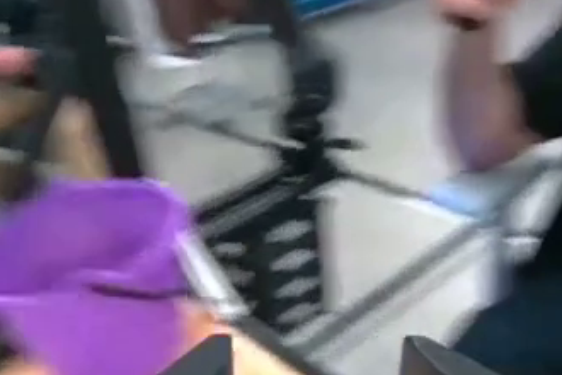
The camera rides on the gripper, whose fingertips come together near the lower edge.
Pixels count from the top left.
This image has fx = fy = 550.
<question>distance left right from fingers to the purple cup at pixel (74, 288)? Answer in mm.</question>
<answer>left: 132 millimeters</answer>
<question>gripper pushed 100 millimeters where it points... still short of the purple cup at pixel (74, 288)?</question>
<answer>yes</answer>
